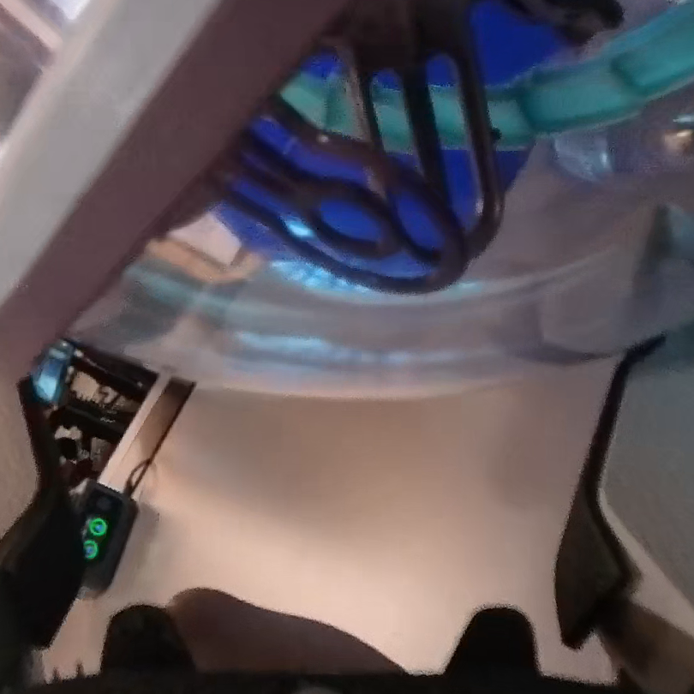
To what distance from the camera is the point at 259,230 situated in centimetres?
7.5

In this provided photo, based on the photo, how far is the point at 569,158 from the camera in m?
0.074

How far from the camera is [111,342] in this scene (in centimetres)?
8.8

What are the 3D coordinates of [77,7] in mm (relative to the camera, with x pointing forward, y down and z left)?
(52, -28, 22)

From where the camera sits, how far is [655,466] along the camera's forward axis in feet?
0.255

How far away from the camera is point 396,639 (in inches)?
9.70

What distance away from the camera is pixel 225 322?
87 millimetres

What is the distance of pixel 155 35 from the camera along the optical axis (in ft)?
0.130

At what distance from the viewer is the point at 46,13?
5.5 centimetres

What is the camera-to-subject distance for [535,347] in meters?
0.089
